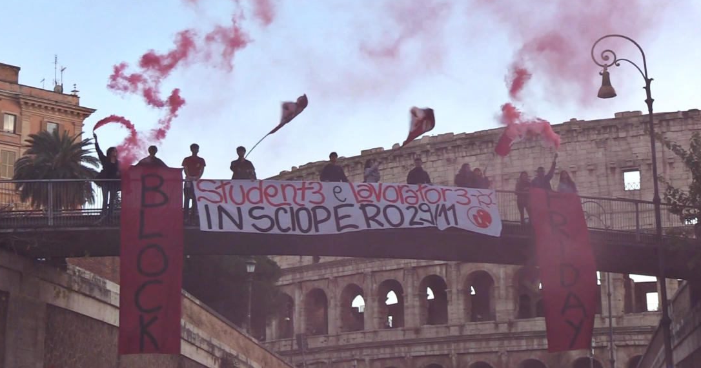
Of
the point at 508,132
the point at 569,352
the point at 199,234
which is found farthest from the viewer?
the point at 569,352

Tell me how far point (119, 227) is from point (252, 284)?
1627 inches

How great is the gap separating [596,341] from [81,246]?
47.0 metres

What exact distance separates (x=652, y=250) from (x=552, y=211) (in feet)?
11.8

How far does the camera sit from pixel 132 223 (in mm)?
23176

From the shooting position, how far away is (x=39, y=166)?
51293 millimetres

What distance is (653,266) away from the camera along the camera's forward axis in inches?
1163

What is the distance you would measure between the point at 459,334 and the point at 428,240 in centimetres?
4672

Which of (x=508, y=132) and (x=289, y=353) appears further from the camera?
(x=289, y=353)

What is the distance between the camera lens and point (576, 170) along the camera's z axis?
68.4 m

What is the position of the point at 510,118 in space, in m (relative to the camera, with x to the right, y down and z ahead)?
(4.36, -1.79, 30.77)

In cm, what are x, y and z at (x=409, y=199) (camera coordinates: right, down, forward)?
(129, 35, 2469)

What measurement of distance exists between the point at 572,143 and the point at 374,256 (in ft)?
145

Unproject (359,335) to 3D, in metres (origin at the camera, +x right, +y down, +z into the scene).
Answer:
(0.58, 10.08, 74.95)

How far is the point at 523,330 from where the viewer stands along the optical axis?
68848 millimetres

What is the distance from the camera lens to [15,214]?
78.6 feet

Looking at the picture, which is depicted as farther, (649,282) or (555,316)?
(649,282)

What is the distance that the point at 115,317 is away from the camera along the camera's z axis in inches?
1112

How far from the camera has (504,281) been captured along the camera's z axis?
69861 mm

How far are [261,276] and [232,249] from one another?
41.8 m

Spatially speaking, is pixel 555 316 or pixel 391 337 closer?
pixel 555 316

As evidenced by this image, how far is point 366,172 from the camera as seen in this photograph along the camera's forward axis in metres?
26.7

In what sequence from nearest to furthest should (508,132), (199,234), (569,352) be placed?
1. (199,234)
2. (508,132)
3. (569,352)
